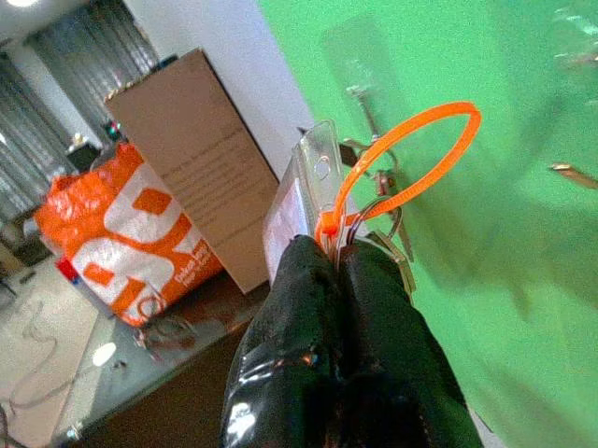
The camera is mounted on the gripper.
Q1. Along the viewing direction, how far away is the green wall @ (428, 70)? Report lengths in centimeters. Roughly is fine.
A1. The camera is 11 centimeters from the green wall @ (428, 70).

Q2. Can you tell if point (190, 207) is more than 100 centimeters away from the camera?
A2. No

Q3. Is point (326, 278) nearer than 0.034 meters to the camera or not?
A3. No

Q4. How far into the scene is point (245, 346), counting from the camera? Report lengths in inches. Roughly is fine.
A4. About 3 inches.

